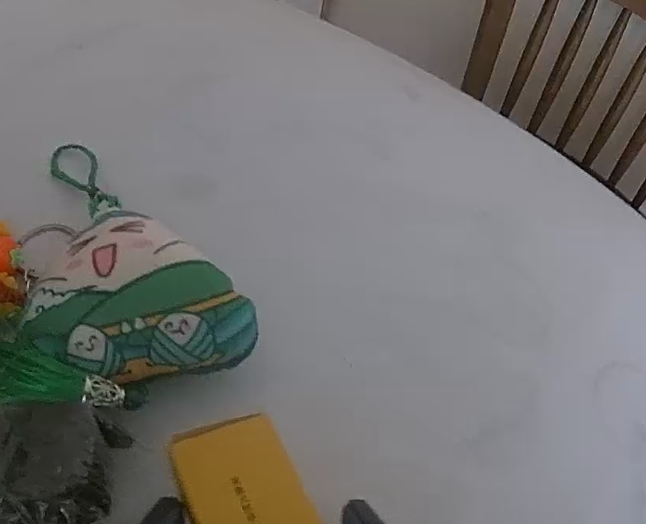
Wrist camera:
Relative to the camera, point (288, 154) sits at a depth of 11 inches.
Comparing how far point (353, 115) and point (553, 324) are from the camera, the nearer is point (553, 324).
The offset in depth of point (85, 180) relative to point (264, 476) is 5 inches.
Looking through the camera, point (5, 38) is about 13 inches away.
Point (266, 49) appears at a camera distance of 13 inches.
The Euclidean distance from point (85, 180) to point (264, 476) measures 7 inches.
The 3D distance between point (5, 38) and point (266, 49) comes to 7 inches.
